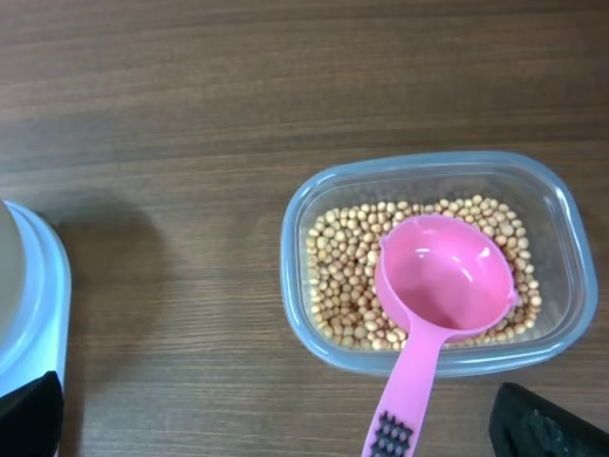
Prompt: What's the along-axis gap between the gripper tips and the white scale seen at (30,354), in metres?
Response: 0.16 m from the fingertips.

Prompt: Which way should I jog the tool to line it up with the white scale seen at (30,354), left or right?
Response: Left.

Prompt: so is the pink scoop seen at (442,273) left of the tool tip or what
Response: Nope

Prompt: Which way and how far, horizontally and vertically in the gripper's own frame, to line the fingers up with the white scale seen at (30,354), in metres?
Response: Go 0.17 m to the left and 0.12 m down.

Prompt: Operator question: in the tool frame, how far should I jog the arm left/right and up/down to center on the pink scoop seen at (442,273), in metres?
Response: To line the gripper up with the pink scoop seen at (442,273) in its own frame, it should move 0.10 m to the right and 0.06 m down.

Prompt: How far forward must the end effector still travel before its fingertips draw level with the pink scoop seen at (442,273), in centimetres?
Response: I'd say 17 cm.

